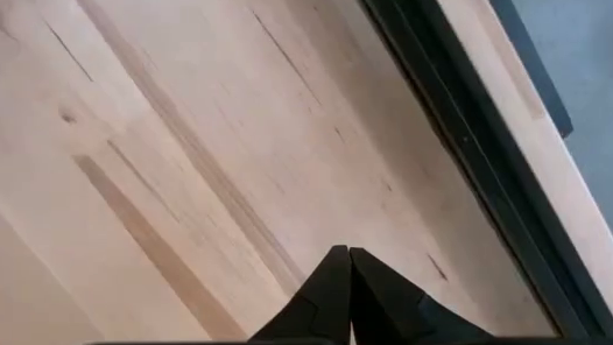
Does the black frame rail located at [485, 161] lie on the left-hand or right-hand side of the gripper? Should be right.
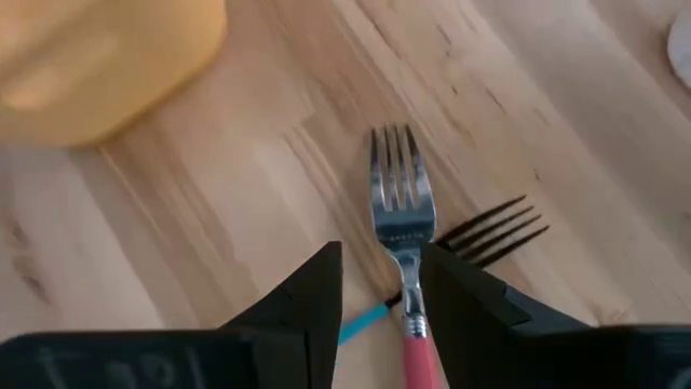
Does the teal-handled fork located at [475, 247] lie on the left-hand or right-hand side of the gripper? Should be right.
